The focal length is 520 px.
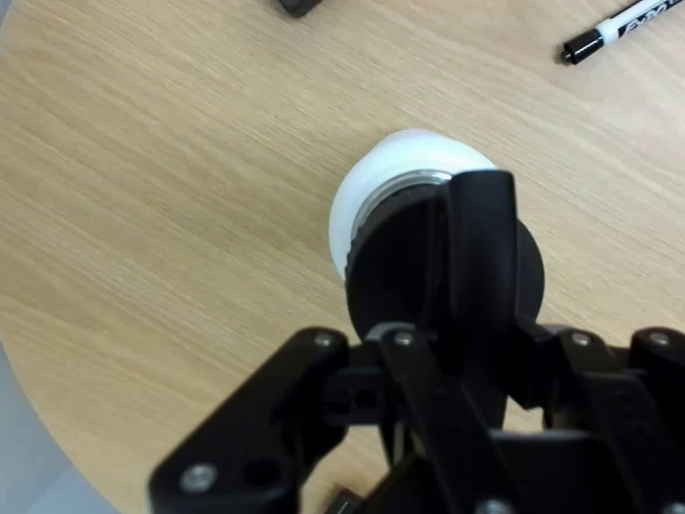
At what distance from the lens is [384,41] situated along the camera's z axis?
411 mm

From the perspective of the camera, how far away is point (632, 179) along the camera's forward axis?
418 mm

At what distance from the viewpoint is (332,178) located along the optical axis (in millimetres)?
443

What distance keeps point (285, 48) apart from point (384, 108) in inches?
3.62

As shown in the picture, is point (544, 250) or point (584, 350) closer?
point (584, 350)

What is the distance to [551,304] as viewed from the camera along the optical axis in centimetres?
45.2

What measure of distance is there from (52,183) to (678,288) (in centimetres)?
55.0

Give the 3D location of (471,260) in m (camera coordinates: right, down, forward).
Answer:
(0.035, 0.001, 0.140)

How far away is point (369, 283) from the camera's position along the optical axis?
186mm

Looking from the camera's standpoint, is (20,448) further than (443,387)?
Yes

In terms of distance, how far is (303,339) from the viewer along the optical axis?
125 mm

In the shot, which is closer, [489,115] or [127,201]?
[489,115]

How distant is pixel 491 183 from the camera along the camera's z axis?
0.468ft

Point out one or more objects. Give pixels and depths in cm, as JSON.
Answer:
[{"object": "lid", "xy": [389, 268], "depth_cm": 18.3}]

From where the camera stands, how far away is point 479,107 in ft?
1.36

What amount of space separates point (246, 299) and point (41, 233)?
7.69 inches

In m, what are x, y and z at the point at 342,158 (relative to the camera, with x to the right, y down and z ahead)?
(0.001, -0.083, 0.438)

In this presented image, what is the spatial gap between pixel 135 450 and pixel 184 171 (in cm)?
29.7
